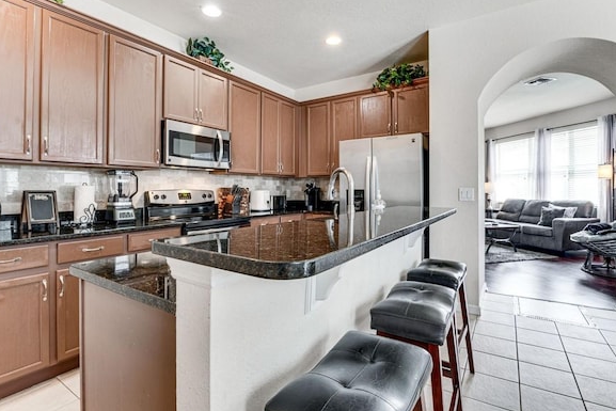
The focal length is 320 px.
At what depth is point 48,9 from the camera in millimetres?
2186

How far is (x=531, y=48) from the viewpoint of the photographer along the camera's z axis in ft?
8.84

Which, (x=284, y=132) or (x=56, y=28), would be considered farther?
(x=284, y=132)

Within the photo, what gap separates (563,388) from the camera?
6.16 feet

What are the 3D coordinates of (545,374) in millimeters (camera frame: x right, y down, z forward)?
(1511, 1075, 2019)

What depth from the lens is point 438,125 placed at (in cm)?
313

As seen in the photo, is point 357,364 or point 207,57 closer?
point 357,364

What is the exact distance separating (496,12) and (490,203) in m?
6.26

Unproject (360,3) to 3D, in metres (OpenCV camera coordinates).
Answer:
(0.44, -1.70, 2.70)

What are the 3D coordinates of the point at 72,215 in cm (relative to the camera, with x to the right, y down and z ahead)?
(-188, 8, 259)

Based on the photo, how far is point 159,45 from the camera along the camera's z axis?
2.83 meters

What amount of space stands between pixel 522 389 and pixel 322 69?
12.6 feet

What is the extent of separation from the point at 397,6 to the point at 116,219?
2.96 m

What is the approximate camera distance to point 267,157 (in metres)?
4.11

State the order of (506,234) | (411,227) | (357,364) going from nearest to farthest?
1. (357,364)
2. (411,227)
3. (506,234)

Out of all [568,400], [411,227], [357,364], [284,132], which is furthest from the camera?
[284,132]

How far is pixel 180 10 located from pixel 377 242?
2.94 metres

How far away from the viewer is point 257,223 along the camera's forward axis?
3478 millimetres

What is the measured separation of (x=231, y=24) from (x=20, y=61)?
1671 mm

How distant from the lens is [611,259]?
15.0 feet

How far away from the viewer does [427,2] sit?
8.78ft

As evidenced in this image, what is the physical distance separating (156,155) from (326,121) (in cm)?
232
